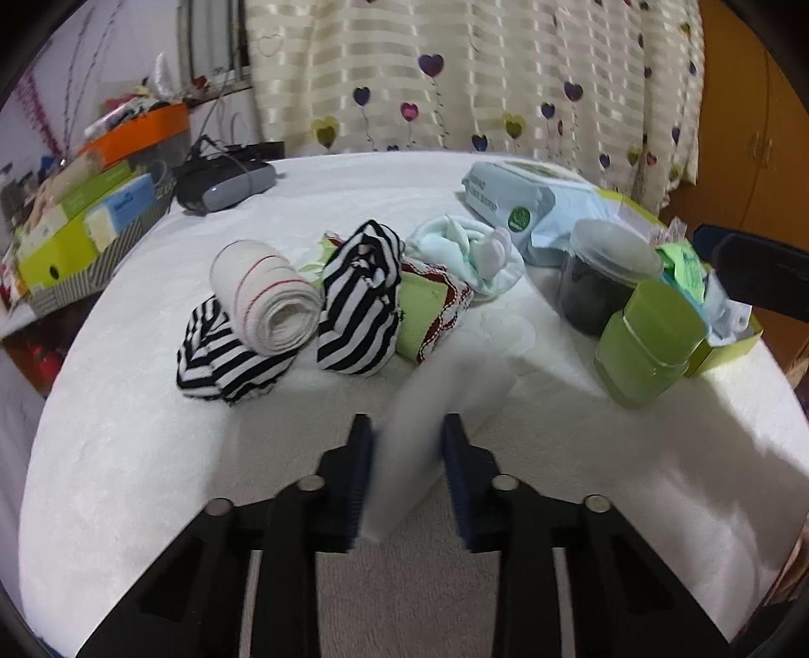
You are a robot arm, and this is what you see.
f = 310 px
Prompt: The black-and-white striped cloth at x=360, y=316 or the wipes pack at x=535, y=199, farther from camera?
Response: The wipes pack

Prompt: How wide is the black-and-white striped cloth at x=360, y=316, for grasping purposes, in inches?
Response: 1.3 inches

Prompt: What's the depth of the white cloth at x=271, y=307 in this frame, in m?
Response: 0.135 meters

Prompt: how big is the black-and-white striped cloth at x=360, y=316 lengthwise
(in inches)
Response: 2.9 inches

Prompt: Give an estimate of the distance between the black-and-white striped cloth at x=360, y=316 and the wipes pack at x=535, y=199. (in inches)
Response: 7.1 inches

